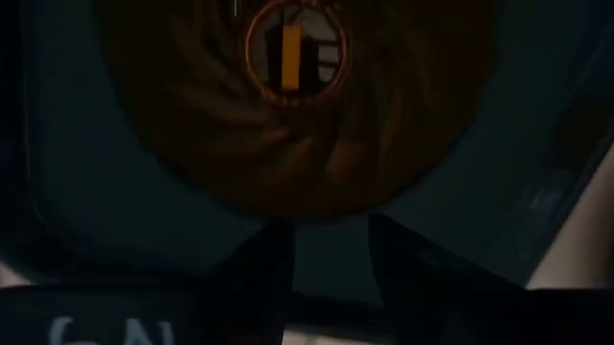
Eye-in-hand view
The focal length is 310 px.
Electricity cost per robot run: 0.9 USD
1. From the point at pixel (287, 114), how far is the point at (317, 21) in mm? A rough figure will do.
51 millimetres
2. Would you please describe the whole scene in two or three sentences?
The photo is very dark and shows a large, round, brownish object with swirling ridges, lying in a dark tray-like container with rounded corners. In the middle of the swirls is a small ringed opening with an orange strip visible in it. Black gripper parts reach in from the bottom edge, with some pale lettering at the lower left.
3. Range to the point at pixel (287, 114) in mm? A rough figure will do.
176 millimetres
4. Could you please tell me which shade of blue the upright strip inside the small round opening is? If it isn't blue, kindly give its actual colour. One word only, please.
Orange
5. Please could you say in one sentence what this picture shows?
It shows a dim view of a round, brownish, swirl-ridged object in a dark container, with black gripper parts at the bottom edge.
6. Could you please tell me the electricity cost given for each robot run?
The electricity cost per robot run is 0.9 USD.
